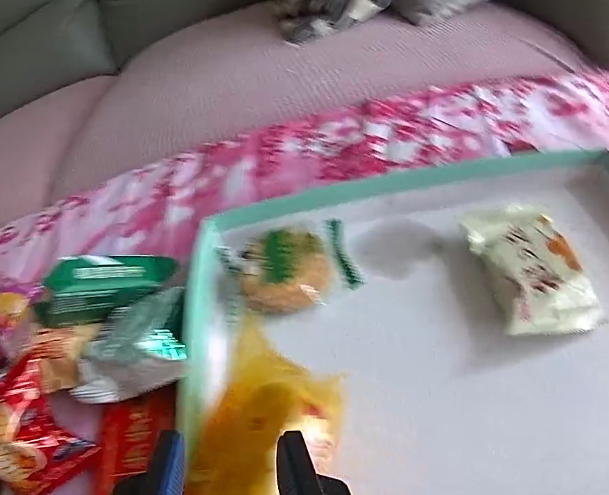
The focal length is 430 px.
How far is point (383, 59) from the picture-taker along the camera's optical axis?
44.5 cm

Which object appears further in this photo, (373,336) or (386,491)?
(373,336)

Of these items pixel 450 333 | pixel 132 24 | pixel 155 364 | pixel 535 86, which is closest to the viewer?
pixel 155 364

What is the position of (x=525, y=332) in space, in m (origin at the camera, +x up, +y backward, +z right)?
(-0.035, -0.184, 0.108)

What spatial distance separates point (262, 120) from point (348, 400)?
310 mm

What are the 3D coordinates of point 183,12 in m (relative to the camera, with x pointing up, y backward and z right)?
(0.525, -0.809, -0.231)

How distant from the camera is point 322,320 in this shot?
9.00 inches

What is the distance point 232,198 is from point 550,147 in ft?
0.870

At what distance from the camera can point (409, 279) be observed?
0.781 feet

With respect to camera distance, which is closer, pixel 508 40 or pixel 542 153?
pixel 542 153

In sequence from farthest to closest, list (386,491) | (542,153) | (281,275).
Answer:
(542,153), (281,275), (386,491)

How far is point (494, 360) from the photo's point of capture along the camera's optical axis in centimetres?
19.2

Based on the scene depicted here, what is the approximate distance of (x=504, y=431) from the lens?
0.166 m

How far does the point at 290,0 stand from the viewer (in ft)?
1.726

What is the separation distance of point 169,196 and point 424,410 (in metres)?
0.267

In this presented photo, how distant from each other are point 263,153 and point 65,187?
27.3 centimetres

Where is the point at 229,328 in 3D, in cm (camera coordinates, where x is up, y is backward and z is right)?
(-4.6, -23.5, -4.2)

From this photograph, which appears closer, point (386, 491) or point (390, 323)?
point (386, 491)

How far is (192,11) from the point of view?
808mm

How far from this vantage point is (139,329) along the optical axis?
200 millimetres

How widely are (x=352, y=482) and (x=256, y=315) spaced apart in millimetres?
109

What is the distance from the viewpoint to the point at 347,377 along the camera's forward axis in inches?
7.94

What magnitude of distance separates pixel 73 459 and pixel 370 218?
229mm
